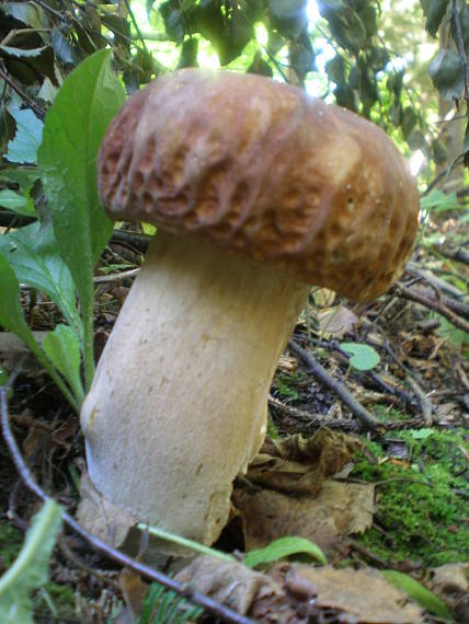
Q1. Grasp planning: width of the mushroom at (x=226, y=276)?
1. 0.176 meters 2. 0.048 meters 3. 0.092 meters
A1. 3

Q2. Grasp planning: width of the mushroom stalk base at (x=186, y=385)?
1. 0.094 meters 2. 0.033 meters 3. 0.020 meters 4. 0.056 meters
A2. 4

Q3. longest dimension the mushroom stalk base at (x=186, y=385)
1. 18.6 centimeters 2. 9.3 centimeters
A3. 2

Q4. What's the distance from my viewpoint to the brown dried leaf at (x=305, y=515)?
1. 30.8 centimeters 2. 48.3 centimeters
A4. 1

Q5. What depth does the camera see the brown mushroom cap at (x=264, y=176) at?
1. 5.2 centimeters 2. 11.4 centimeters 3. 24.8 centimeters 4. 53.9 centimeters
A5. 3

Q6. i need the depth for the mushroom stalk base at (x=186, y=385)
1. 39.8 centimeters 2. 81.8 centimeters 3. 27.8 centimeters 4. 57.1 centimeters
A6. 3

